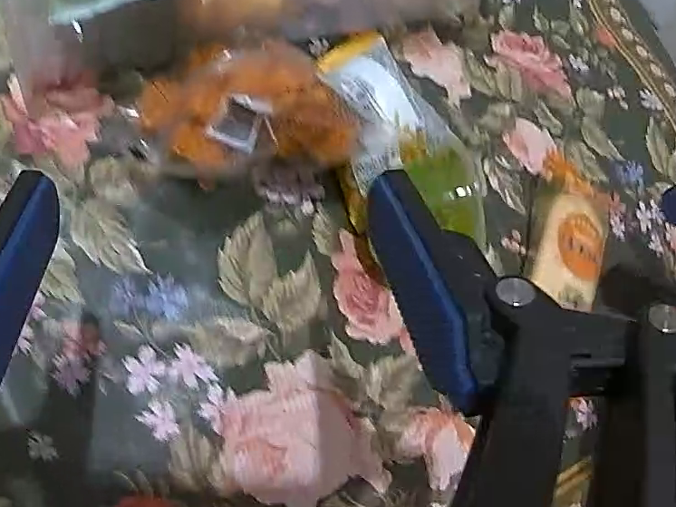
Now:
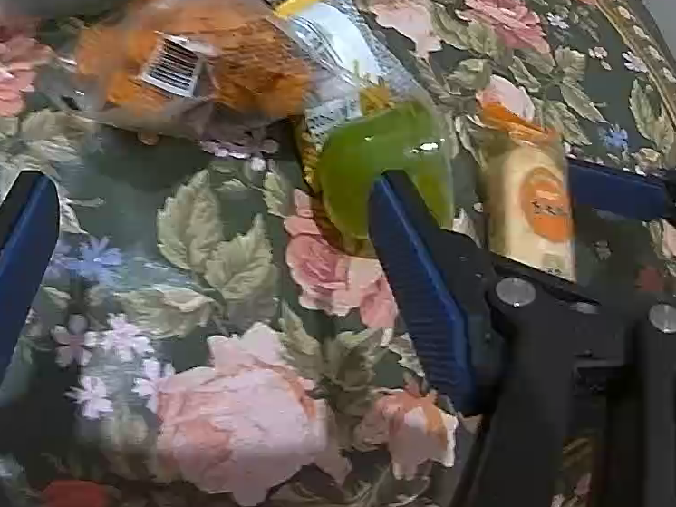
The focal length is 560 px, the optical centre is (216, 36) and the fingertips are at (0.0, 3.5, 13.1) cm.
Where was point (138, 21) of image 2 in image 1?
[201, 81]
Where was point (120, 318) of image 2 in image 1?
[186, 349]
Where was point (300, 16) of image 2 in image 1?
[344, 70]
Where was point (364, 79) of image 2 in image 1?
[404, 129]
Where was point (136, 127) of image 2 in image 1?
[196, 175]
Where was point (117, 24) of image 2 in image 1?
[180, 82]
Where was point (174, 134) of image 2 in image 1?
[231, 182]
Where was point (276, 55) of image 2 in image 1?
[328, 111]
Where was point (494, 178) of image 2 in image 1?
[537, 225]
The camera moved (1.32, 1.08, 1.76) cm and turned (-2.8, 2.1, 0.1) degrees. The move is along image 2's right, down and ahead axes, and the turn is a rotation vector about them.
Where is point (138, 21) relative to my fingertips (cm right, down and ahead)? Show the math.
Match in image 1: (201, 81)
Lens distortion: small
Corrected for the turn = (201, 81) rotated by (2.8, -2.1, -0.1) degrees = (181, 54)
Disparity in x = 181 - 138 = 43 px
Pixels from centre = 181 - 216 = -35 px
Depth = (focal length · move right - pixels from centre · move ahead) / disparity = (560 · 1.32 - (-35) · 1.76) / 43 = (739.2 - (-61.6)) / 43 = 800.8 / 43 = 18.6 cm
Right of the camera = (x - centre x) · depth / focal length = (138 - 216) · 18.6 / 560 = -2.6 cm
Down from the camera = (y - centre y) · depth / focal length = (21 - 36) · 18.6 / 560 = -0.5 cm
Offset = (right, down, depth) - fingertips = (-2.6, -0.5, 18.6) - (0.0, 3.5, 13.1) = (-2.6, -4.0, 5.5) cm
Between the fingers? no
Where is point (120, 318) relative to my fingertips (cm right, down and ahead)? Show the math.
Match in image 1: (186, 349)
Lens distortion: too large to triangulate
Depth ≈ 15.6 cm
Right of the camera ≈ -3.0 cm
Down from the camera ≈ 8.8 cm
Offset = (right, down, depth) - fingertips = (-3.0, 8.8, 15.6) - (0.0, 3.5, 13.1) = (-3.0, 5.3, 2.5) cm
Between the fingers? no
